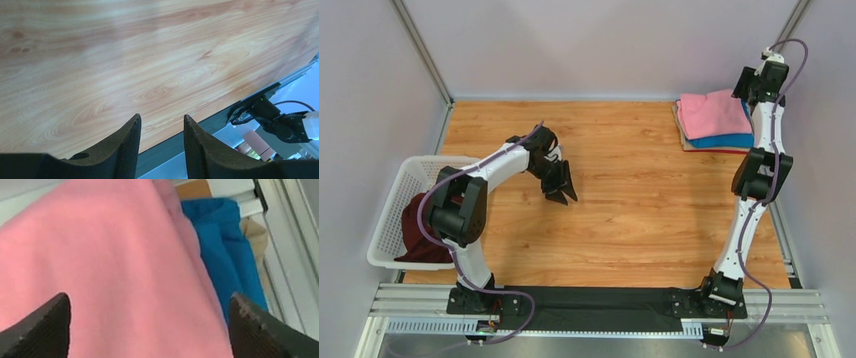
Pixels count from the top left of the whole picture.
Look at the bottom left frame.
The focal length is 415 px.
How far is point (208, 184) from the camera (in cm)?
29.6
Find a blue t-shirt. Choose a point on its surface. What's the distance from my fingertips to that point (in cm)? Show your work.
Where the fingertips would meet: at (150, 307), depth ≈ 14.9 cm
Blue t-shirt: at (227, 247), depth ≈ 22.6 cm
Ahead = object depth - fingertip depth = 22.6 - 14.9 = 7.7 cm
Right of the fingertips ≈ 4.2 cm
Down from the fingertips ≈ -2.2 cm
Total distance = √(ahead² + right² + down²) = √(7.7² + 4.2² + (-2.2)²) = 9.0 cm
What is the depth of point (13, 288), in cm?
21.7
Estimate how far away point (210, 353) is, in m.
0.208
